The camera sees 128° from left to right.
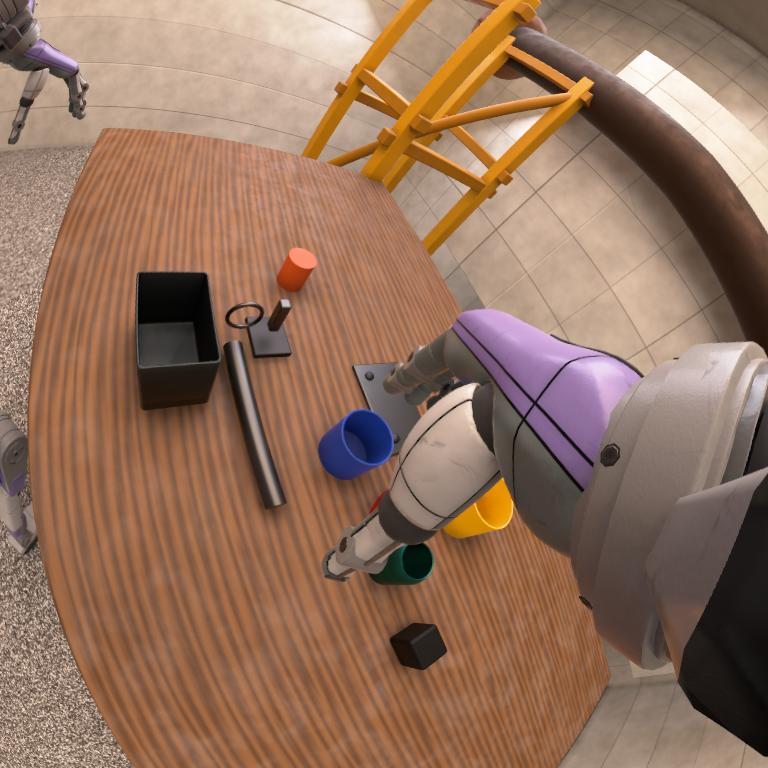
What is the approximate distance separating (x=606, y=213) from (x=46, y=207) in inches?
99.84

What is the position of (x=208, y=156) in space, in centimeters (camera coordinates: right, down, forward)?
(-41.6, -53.9, 61.8)

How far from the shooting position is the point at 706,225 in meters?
0.638

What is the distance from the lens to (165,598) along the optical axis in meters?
0.257

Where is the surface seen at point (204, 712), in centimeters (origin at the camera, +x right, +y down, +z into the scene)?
(-18.8, 34.3, 20.6)

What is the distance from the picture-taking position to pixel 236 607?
0.295 metres

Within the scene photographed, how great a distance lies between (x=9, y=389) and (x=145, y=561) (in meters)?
1.061

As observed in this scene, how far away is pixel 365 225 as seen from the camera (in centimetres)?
81.9

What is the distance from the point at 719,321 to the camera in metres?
0.805

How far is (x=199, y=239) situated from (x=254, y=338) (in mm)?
230

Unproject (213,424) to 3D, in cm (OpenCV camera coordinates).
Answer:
(-20.9, 5.0, 38.5)

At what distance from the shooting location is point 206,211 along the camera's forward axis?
53.8 centimetres

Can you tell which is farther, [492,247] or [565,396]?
[492,247]

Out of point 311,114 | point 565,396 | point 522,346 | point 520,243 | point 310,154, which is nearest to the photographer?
point 565,396

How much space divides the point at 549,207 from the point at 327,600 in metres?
1.608

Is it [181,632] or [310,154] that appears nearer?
[181,632]

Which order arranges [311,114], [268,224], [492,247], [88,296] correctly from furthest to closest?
[311,114]
[492,247]
[268,224]
[88,296]

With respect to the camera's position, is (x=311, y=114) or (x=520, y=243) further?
(x=311, y=114)

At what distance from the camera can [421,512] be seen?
0.319ft

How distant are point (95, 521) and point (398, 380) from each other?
1.137 feet

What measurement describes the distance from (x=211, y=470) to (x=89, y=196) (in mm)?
550

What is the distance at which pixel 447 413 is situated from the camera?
91 mm

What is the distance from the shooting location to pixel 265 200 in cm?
64.8
